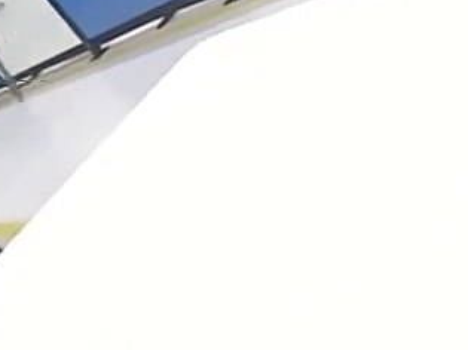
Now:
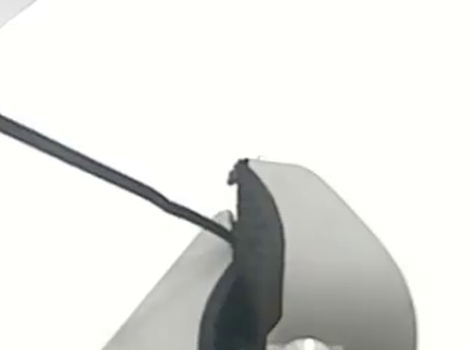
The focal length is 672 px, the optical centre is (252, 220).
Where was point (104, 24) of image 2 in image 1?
[175, 130]
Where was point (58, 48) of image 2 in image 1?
[139, 158]
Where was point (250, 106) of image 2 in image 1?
[292, 182]
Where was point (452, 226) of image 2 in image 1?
[459, 260]
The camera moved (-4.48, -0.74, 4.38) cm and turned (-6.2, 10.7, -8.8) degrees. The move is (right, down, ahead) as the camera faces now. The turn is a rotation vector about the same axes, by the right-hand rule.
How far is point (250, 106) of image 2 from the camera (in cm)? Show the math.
Same point in image 1: (292, 182)
Lens distortion: small
Without the rotation = (292, 182) rotated by (6.2, -10.7, 8.8) degrees = (177, 105)
Shift in x = 177 − 250 = -73 px
Pixels from centre = 177 − 252 = -75 px
Depth = (focal length × move right − pixels from centre × move ahead) / shift = (672 × (-4.48) − (-75) × 4.38) / (-73) = (-3010.56 − (-328.5)) / (-73) = -2682.06 / (-73) = 36.7 cm
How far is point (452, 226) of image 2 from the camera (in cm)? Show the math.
Same point in image 1: (459, 260)
Lens distortion: small
Without the rotation = (459, 260) rotated by (6.2, -10.7, 8.8) degrees = (325, 208)
Shift in x = 325 − 452 = -127 px
Pixels from centre = 325 − 252 = 73 px
Depth = (focal length × move right − pixels from centre × move ahead) / shift = (672 × (-4.48) − 73 × 4.38) / (-127) = (-3010.56 − 319.74) / (-127) = -3330.3 / (-127) = 26.2 cm
